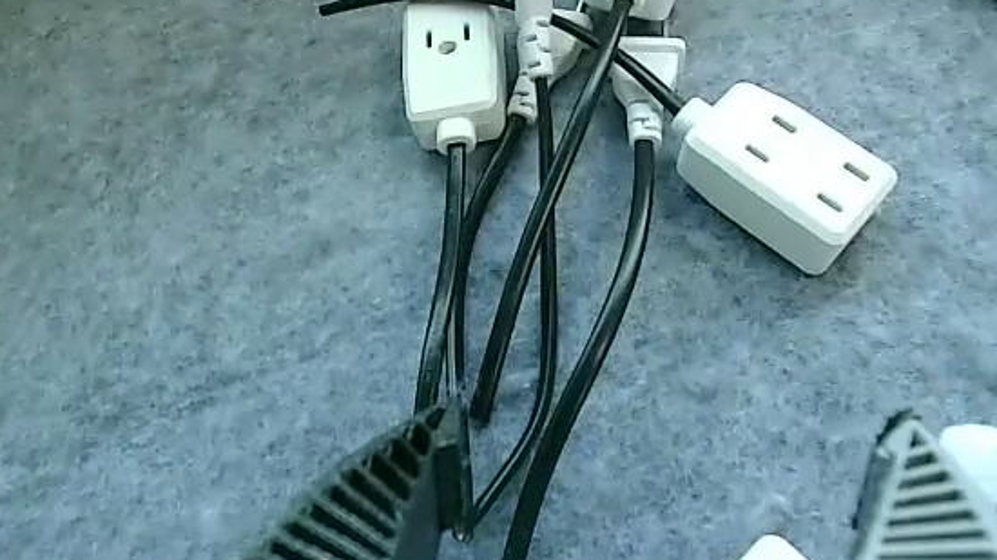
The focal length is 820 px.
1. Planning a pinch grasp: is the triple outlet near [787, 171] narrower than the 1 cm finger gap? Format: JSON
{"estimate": false}
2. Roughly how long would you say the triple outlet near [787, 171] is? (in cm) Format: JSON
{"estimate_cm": 5.5}
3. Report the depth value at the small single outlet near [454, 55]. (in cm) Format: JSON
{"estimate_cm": 24.7}
